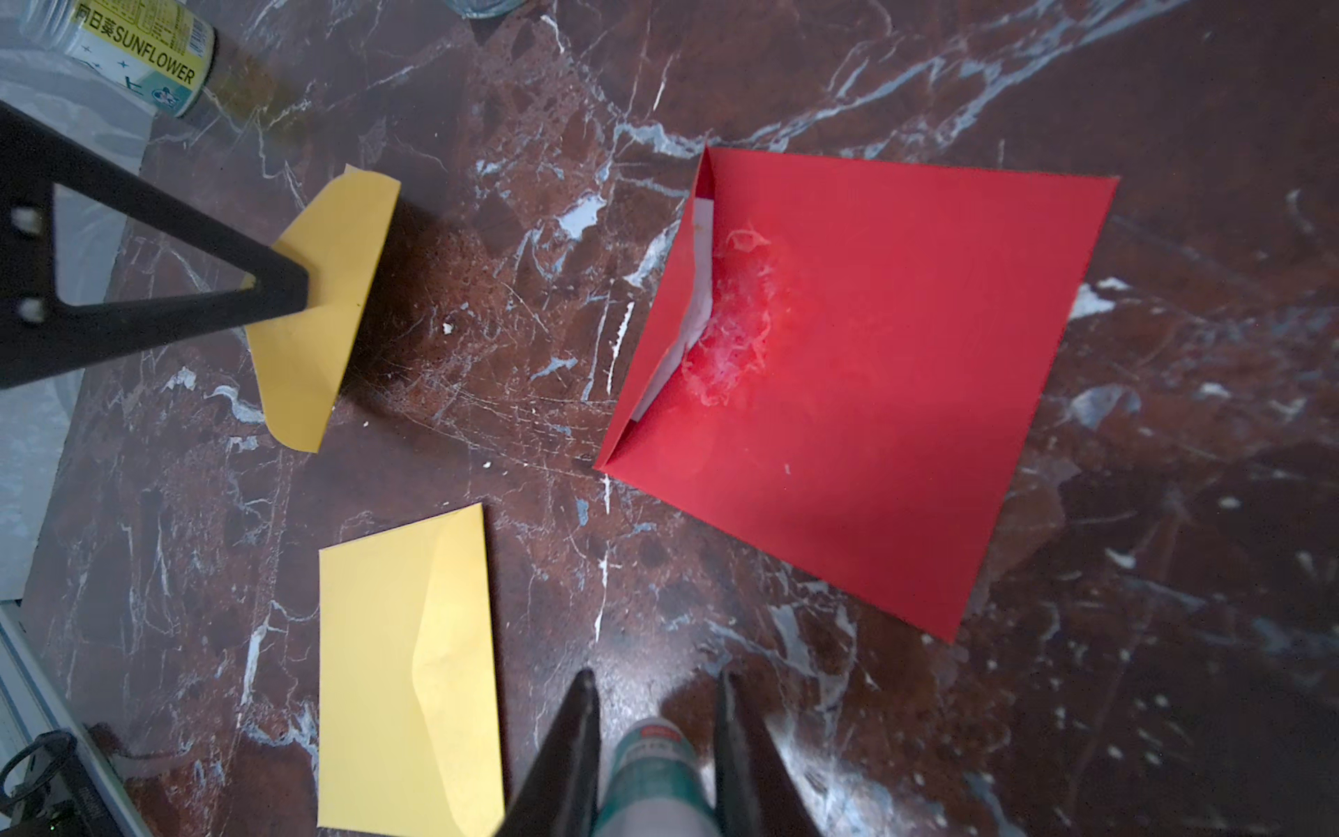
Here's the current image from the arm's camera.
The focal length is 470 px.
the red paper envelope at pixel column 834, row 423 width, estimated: 0.108 m.
